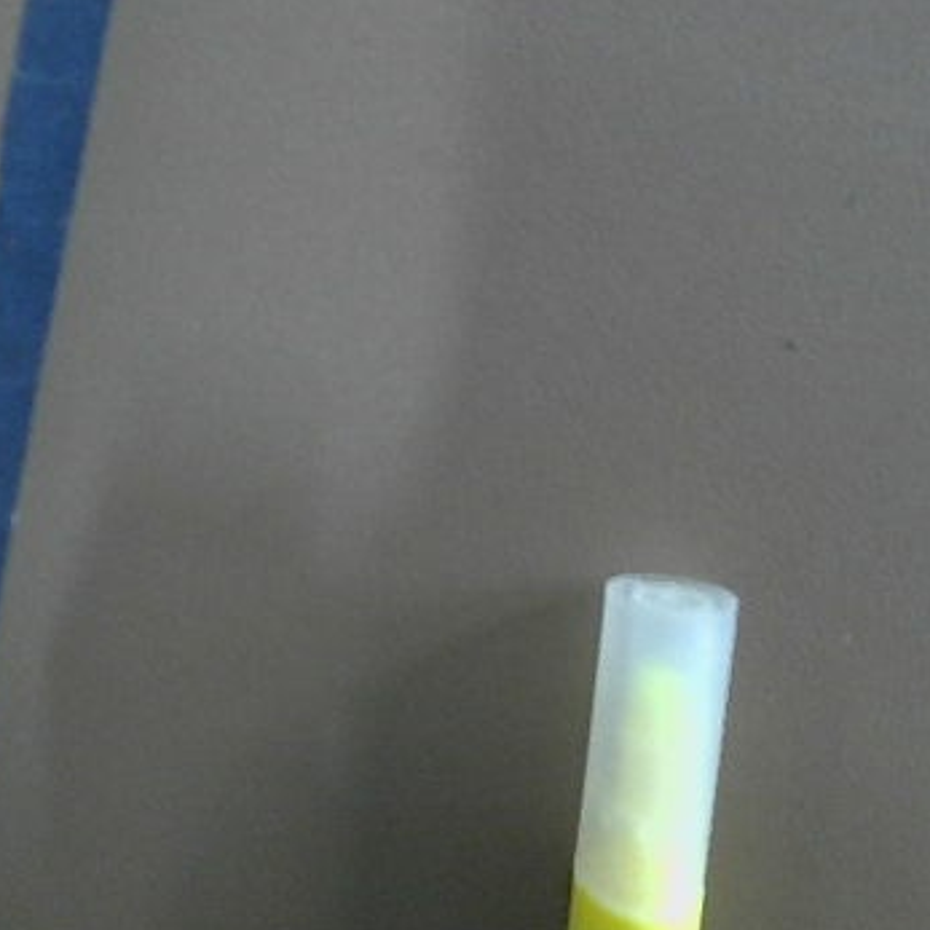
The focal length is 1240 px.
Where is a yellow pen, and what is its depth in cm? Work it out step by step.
Position in the image: (666, 649)
Edges: (588, 764), (713, 778)
Size in the image = sqrt((713 - 588)**2 + (778 - 764)**2) = 126 px
Actual size ~ 1.5 cm
Depth = focal length * actual size / size in the image = 1240 * 1.5 / 126 = 14.8 cm
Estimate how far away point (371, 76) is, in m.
0.149
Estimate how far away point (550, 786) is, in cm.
15.5
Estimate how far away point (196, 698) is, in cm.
15.3
